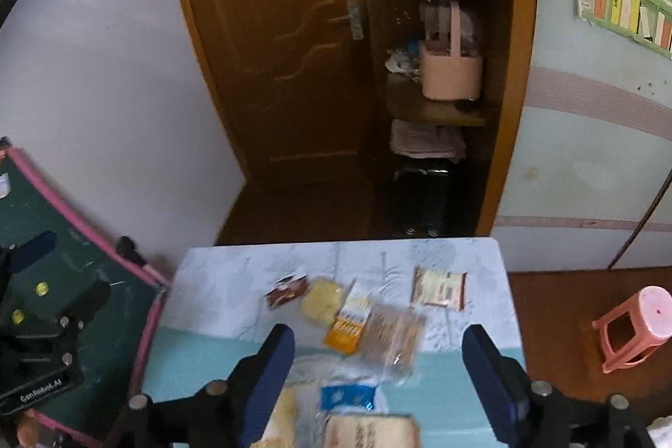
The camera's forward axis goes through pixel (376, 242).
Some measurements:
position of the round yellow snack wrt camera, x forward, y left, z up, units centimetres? (44.3, 8.8, -7.7)
